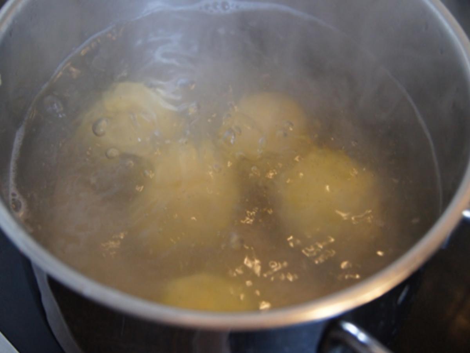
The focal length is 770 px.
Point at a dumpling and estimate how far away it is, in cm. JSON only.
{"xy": [185, 198], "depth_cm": 35.3}
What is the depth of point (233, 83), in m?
0.400
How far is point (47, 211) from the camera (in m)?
0.350
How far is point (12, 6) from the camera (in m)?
0.339
